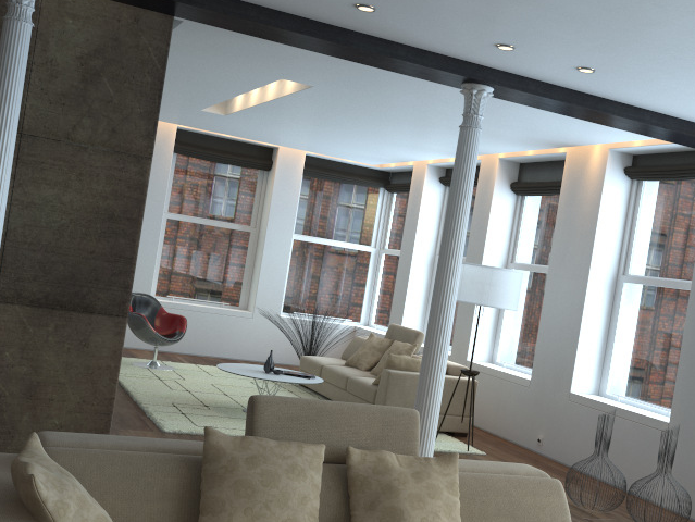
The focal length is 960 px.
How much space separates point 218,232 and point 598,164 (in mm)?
6128

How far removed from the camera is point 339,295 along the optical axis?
46.8 feet

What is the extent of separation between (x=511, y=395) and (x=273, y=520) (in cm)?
654

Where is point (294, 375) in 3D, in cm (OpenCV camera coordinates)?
(-50, 109, 919)

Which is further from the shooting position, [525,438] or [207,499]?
[525,438]

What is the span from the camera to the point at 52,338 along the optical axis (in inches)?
234

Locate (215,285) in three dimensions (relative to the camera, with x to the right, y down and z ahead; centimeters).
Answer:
(-183, 34, 1358)

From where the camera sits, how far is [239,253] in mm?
13683

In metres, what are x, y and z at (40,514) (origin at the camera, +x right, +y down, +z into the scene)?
(-0.96, 0.79, 3.05)

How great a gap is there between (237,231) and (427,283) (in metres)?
2.86

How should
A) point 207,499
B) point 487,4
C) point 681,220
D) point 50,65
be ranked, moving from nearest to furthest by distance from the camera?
point 207,499
point 487,4
point 50,65
point 681,220

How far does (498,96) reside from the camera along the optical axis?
6.86 meters

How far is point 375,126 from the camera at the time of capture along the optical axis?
10017mm

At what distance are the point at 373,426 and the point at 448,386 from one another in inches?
214

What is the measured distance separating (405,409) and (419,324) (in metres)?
8.44

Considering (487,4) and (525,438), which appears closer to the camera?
(487,4)

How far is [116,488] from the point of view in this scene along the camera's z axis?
12.0 ft

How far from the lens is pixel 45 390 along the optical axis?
5.95m

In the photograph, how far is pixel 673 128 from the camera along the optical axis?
7.05 metres

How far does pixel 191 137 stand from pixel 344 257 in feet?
9.18

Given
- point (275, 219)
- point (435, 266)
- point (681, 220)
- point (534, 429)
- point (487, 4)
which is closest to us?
point (487, 4)

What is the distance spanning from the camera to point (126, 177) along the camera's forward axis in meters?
6.06
